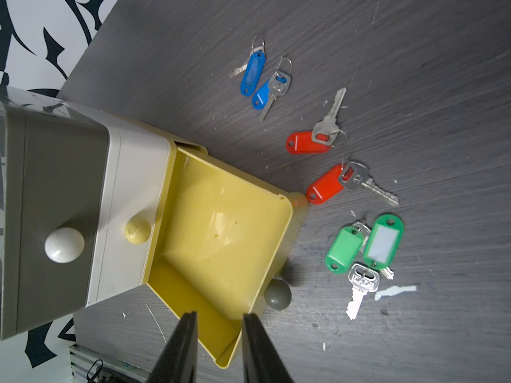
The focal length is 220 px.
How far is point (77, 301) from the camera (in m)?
0.24
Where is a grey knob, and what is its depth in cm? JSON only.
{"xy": [277, 293], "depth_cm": 22.9}
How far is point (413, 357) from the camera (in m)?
0.19
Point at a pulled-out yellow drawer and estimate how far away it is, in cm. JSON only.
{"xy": [219, 221], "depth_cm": 31.9}
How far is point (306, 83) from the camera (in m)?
0.24
